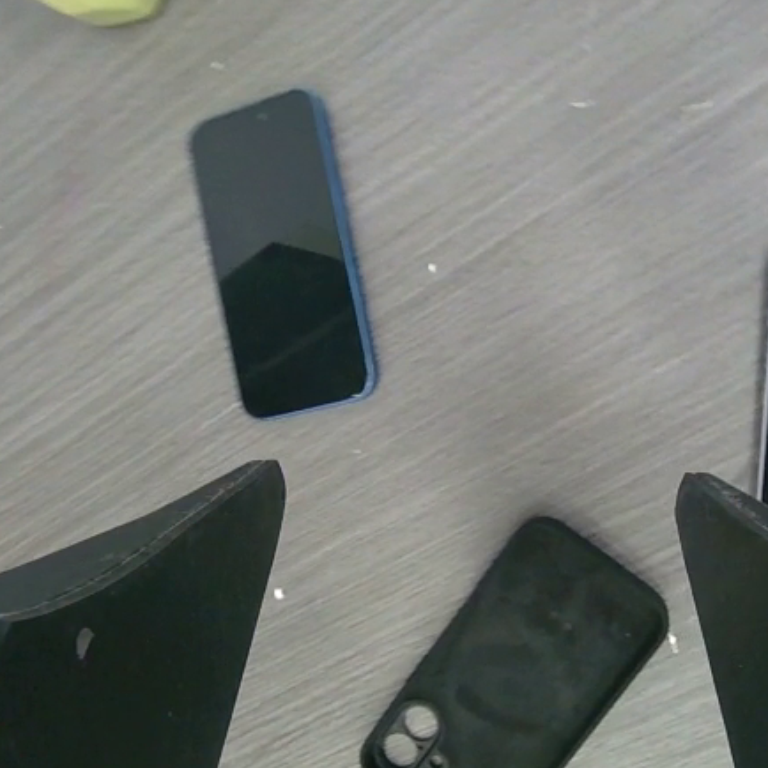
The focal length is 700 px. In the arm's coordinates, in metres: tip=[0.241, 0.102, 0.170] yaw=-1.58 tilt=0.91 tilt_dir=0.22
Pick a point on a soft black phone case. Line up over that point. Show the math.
Soft black phone case: pixel (554, 630)
Spot straight below the gripper: (583, 455)
Offset right in the image ≈ -0.012 m
Offset up in the image ≈ -0.076 m
Image right, in the arm's axes = (cos(yaw), sin(yaw)) = (cos(-1.58), sin(-1.58)) = (-0.009, -1.000)
Image up, in the arm's axes = (-sin(yaw), cos(yaw)) = (1.000, -0.009)
Move = offset right * image right + offset up * image up = -0.012 * (-0.009, -1.000) + (-0.076) * (1.000, -0.009) = (-0.076, 0.013) m
Target = tip + move = (0.241, 0.102) + (-0.076, 0.013) = (0.165, 0.115) m
Distance to move = sqrt((-0.076)^2 + 0.013^2) = 0.077 m
Lined up before moving (within 0.02 m)? 0.077 >= 0.02, so no
